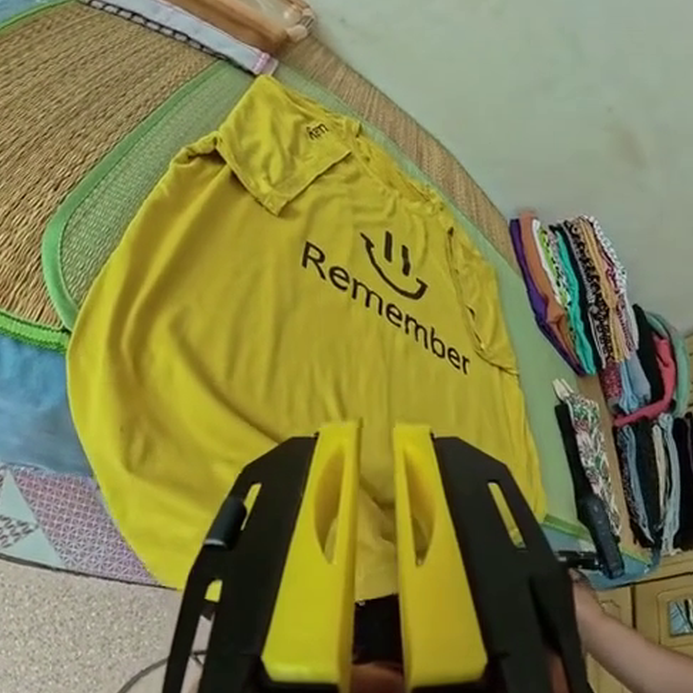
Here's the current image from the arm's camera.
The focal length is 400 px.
depth at the spot at pixel x=662, y=254 = 164.4 cm
sensor-to-spot at pixel x=484, y=280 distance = 105.7 cm
more distant: the spot at pixel x=137, y=308 or the spot at pixel x=180, y=197 = the spot at pixel x=180, y=197
far object the spot at pixel x=428, y=119 vs the spot at pixel x=109, y=328 = the spot at pixel x=428, y=119
camera depth of the spot at pixel x=515, y=143 = 138.9 cm
straight-line distance the spot at pixel x=137, y=308 to the spot at pixel x=484, y=280 = 91.6 cm
